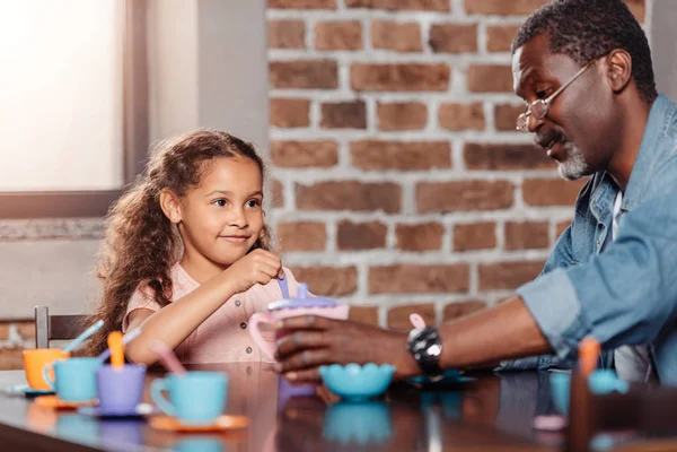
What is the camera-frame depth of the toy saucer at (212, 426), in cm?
243.9
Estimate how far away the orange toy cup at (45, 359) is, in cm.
299.6
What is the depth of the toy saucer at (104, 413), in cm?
266.0
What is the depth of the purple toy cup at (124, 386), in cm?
265.0
